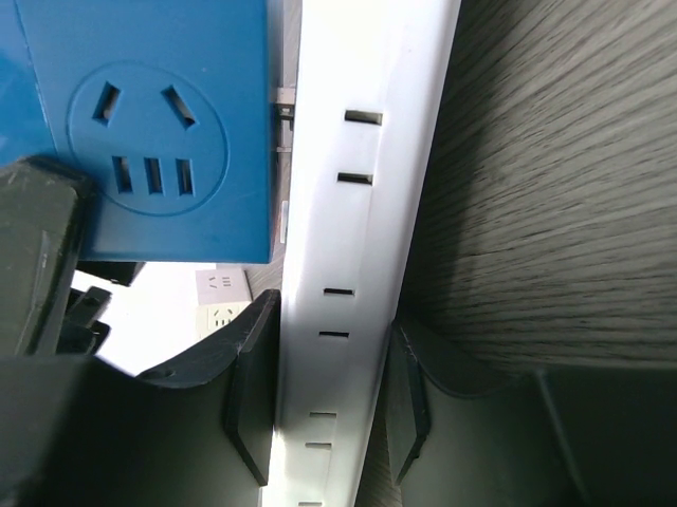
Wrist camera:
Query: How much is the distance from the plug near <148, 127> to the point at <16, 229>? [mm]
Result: 36 mm
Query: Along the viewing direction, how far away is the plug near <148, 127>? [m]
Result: 0.093 m
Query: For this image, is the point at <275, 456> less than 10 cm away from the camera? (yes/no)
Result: no
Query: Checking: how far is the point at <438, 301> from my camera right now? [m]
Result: 0.117 m
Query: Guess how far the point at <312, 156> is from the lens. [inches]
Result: 3.8 in
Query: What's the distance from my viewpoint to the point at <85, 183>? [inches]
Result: 3.7 in
